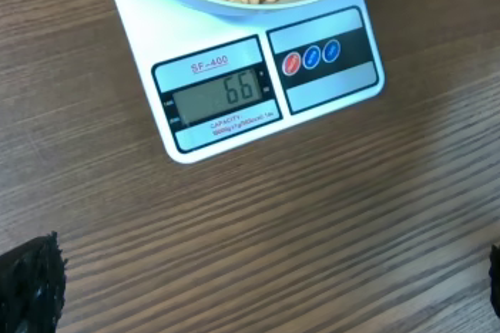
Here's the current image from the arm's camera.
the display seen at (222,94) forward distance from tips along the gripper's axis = 7.3 inches
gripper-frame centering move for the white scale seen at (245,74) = Left 1.1 inches and down 1.5 inches
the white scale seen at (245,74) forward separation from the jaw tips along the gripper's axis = 7.6 inches
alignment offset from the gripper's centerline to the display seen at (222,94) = Left 1.6 inches and down 1.9 inches
